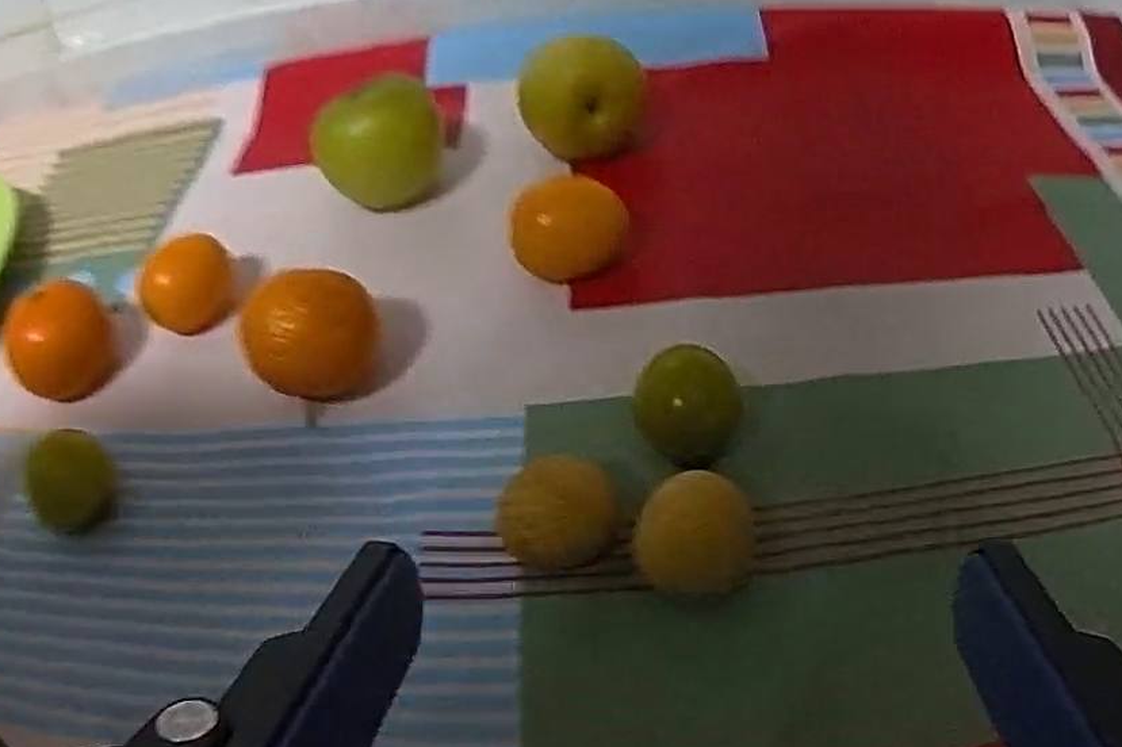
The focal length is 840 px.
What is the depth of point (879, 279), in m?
0.265
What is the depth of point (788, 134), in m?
0.325
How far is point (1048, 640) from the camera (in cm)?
8.5
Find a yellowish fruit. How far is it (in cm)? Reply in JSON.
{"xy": [693, 527], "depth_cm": 17.3}
